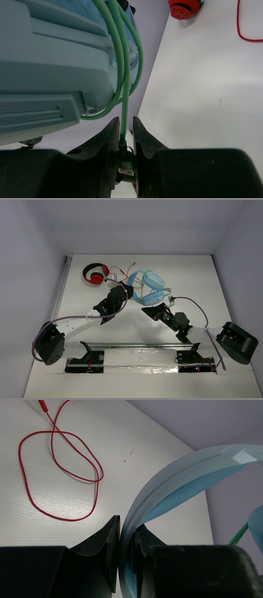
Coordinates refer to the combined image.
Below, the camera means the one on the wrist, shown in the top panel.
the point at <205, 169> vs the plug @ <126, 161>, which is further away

The plug @ <126, 161>, it's more distant.

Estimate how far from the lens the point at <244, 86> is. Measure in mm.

Around 243 mm.

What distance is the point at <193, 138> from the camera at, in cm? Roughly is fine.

Estimated at 32 cm.

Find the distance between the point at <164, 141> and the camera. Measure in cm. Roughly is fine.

About 44 cm.

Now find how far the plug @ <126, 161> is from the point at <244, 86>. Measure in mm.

Around 228 mm, point to point.

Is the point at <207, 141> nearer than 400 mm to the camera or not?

Yes

